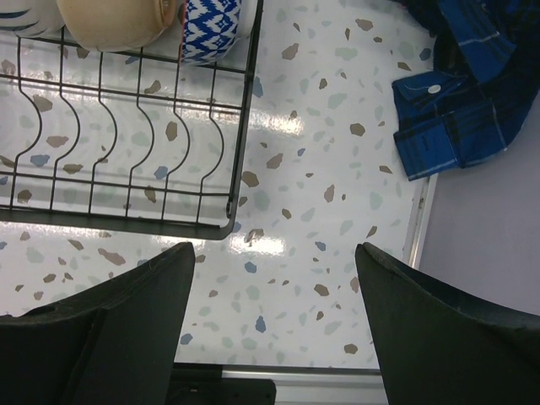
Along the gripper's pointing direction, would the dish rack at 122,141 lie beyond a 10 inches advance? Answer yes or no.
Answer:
No.
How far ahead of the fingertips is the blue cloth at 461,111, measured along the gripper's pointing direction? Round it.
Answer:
9 inches along the approach axis.
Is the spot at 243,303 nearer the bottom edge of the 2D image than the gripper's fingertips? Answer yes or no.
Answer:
Yes.
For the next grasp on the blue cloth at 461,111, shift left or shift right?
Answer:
right
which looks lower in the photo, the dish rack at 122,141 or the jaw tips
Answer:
In the photo, the jaw tips appear lower than the dish rack at 122,141.
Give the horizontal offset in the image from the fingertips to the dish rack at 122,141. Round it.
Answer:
Roughly 6 inches left.
